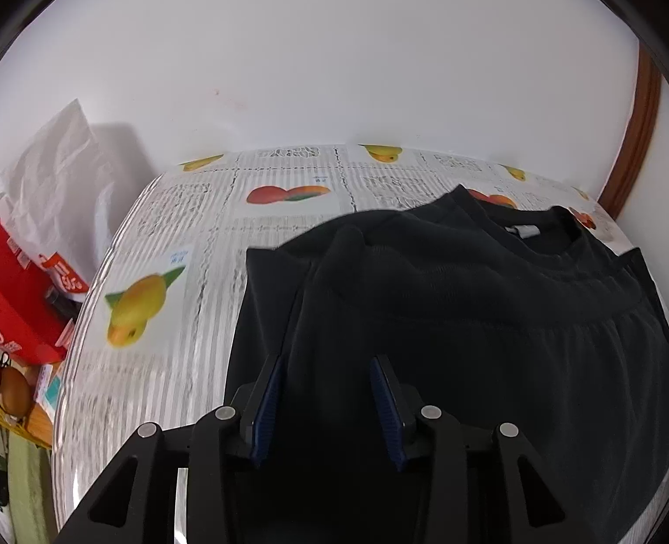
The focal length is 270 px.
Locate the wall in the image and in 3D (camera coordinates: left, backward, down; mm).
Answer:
[331, 68], at (2, -271, -260)

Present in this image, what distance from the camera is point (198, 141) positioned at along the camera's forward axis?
0.312m

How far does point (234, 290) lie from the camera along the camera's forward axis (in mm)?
178

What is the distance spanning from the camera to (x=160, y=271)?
187 mm

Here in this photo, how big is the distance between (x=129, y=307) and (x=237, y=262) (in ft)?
0.313

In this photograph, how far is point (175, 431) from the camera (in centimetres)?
6.5

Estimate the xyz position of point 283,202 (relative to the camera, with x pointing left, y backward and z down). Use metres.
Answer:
(0.048, -0.247, -0.066)

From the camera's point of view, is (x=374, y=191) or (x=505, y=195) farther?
(x=505, y=195)

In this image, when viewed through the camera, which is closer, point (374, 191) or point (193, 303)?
point (193, 303)

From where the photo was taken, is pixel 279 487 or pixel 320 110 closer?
pixel 279 487

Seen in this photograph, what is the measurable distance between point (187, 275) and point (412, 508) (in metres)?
0.208

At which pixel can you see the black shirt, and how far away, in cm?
(462,322), 14.5 cm

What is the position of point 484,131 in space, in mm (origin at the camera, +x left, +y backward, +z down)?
(-241, -343, -231)

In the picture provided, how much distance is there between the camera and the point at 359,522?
0.078 metres

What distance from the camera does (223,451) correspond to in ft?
0.186

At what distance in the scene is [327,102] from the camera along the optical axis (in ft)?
1.002

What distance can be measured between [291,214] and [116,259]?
0.181 m

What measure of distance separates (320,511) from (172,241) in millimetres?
232

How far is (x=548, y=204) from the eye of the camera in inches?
12.42
